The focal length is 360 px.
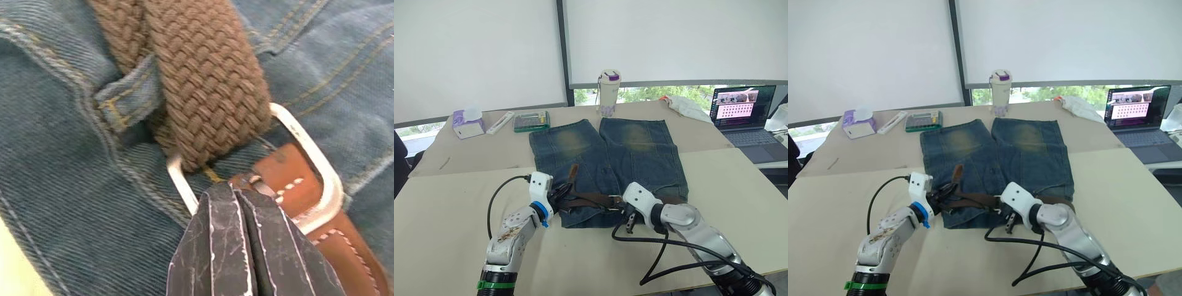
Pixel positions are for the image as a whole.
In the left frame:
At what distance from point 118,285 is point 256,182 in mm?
50

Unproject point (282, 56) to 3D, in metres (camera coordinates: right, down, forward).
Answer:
(0.034, -0.036, 0.143)

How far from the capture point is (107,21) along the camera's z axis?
11.2 centimetres

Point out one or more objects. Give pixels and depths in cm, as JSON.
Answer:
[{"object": "silver buckle", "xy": [307, 163], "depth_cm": 11.3}]

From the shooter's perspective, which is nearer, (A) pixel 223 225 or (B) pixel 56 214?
(A) pixel 223 225

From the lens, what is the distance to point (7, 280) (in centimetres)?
10.7

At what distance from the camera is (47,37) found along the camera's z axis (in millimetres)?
107

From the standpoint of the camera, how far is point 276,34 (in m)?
0.156

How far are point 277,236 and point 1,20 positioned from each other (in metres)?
0.098

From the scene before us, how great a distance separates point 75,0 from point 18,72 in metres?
0.028

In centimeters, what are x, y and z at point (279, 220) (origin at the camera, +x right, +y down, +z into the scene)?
(1.8, 1.6, 7.6)

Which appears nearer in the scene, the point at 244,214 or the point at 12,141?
the point at 244,214

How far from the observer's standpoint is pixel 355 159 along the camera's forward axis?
4.86 inches

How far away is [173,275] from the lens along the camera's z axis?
0.214 ft

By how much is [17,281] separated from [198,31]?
9.2cm

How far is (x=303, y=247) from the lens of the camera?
6.9 centimetres

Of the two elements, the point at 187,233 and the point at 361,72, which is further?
the point at 361,72

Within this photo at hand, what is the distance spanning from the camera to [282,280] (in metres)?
0.061
